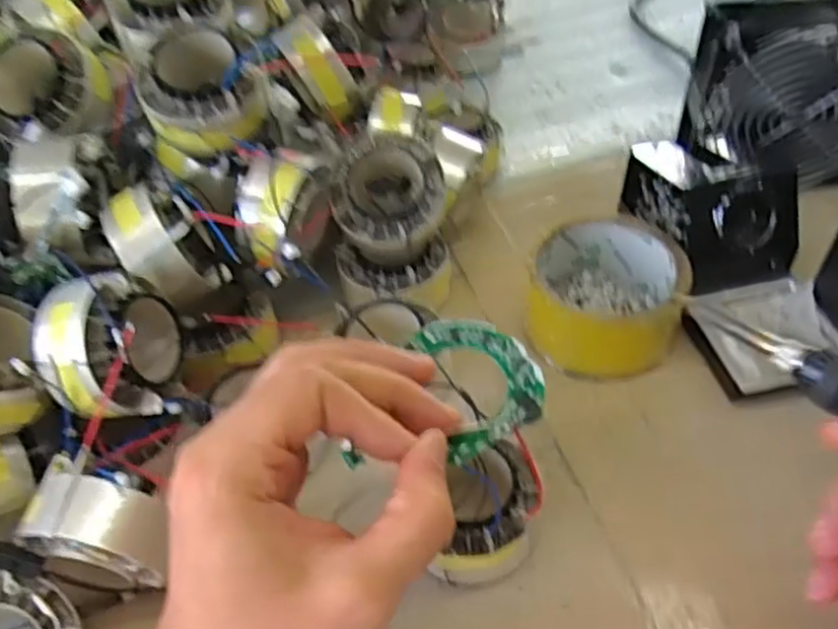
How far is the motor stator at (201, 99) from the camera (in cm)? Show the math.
Opposite edges: (155, 43), (250, 139)
True size: about 7.2 cm
Apparent size = sqrt((250 - 155)^2 + (139 - 43)^2) = 135 px
Focal length: about 730 px
Depth = focal length * true size / apparent size = 730 * 7.2 / 135 = 38.9 cm
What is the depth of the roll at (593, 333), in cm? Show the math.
Opposite edges: (527, 288), (691, 288)
True size: about 9.4 cm
Apparent size = 691 - 527 = 164 px
Depth = focal length * true size / apparent size = 730 * 9.4 / 164 = 41.8 cm
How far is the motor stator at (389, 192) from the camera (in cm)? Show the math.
Opposite edges: (388, 133), (388, 266)
True size: about 7.8 cm
Apparent size = 266 - 133 = 133 px
Depth = focal length * true size / apparent size = 730 * 7.8 / 133 = 42.8 cm
